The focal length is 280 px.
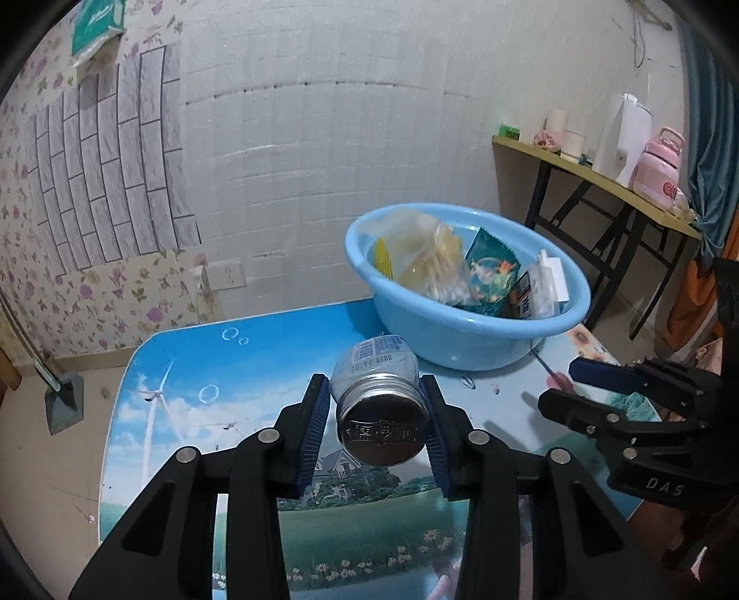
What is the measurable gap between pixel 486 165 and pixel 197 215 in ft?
2.872

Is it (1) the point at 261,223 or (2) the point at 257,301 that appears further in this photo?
(2) the point at 257,301

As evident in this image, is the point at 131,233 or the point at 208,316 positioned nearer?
the point at 131,233

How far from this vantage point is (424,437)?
3.58 inches

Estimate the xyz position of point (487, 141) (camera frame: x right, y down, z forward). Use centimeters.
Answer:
(36.5, -52.2, 72.2)

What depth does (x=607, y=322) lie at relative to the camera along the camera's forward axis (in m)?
1.172

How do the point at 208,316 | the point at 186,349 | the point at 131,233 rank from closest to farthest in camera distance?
the point at 186,349 < the point at 131,233 < the point at 208,316

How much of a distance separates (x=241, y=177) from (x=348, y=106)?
1.066 feet

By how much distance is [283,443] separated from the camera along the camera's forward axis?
0.242 feet

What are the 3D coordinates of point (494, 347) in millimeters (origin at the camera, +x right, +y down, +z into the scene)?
(98, 32, 209)

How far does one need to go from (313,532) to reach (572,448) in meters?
0.225

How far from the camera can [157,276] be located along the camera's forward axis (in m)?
0.689

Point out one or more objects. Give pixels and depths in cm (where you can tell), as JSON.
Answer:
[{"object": "dustpan", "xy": [63, 402]}, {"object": "blue plastic basin", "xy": [467, 342], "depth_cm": 20.8}, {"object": "small clear bottle", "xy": [379, 393]}, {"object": "wall socket", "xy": [227, 273], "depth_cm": 76.7}, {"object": "side table", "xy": [598, 180], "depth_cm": 42.0}]

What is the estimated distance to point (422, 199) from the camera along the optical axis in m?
0.808

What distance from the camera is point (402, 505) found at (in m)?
0.161

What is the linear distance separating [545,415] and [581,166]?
2.083 ft

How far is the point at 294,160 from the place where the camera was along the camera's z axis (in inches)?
24.98

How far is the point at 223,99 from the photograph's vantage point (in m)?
0.468
